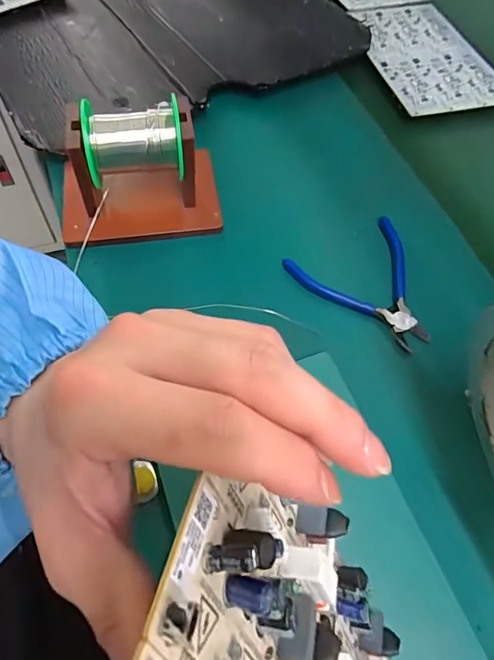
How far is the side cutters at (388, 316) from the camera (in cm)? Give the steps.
Endpoints: (377, 223), (428, 340)
Actual size ≈ 10.7 cm
Size in pixels = √((428 − 377)² + (340 − 223)²) = 128 px
Focal length ≈ 440 px
Distance = focal length × actual size / size in pixels = 440 × 10.7 / 128 = 36.8 cm
